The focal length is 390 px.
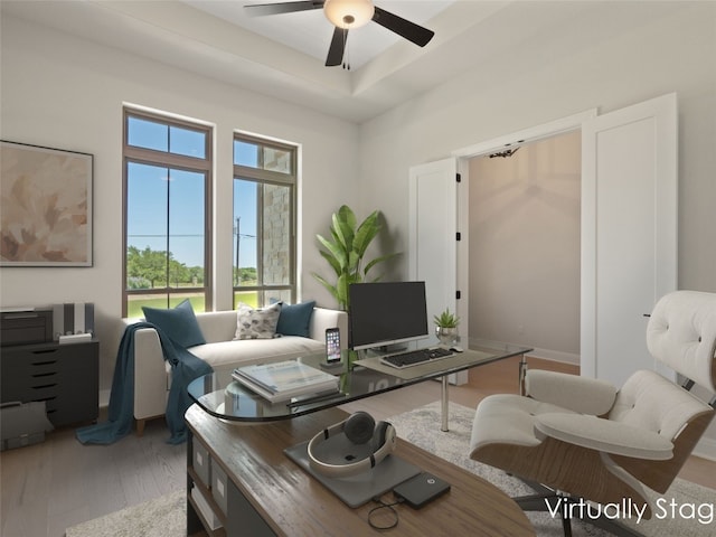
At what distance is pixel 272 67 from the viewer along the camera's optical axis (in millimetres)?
3742

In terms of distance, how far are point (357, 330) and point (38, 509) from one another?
5.91 ft

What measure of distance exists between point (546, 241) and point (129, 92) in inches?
197

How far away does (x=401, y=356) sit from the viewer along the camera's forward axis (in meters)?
2.21

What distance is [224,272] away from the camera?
13.3 ft

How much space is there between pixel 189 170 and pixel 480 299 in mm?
4371

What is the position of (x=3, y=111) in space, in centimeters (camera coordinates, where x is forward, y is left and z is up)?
(294, 269, 120)

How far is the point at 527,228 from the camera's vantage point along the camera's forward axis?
5305mm

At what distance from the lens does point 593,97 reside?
9.95ft

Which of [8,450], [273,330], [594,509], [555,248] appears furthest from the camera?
[555,248]

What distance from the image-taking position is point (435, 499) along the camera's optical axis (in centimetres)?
114

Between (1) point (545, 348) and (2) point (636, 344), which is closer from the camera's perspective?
(2) point (636, 344)

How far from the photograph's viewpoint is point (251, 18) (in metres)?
3.38

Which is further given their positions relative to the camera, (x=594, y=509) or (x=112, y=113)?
(x=112, y=113)

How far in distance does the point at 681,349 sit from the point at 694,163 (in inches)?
69.3

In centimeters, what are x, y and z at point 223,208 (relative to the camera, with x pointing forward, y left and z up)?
(407, 142, 63)

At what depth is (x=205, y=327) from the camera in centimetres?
366

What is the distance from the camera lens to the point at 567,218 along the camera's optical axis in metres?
4.88

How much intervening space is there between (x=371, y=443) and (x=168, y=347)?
2126 mm

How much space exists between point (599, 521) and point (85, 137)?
4298 mm

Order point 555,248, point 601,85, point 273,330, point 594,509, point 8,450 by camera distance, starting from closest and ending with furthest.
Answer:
point 594,509 → point 8,450 → point 601,85 → point 273,330 → point 555,248

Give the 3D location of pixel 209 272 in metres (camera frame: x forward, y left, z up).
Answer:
(4.08, 1.57, -0.04)

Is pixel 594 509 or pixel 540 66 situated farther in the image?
pixel 540 66
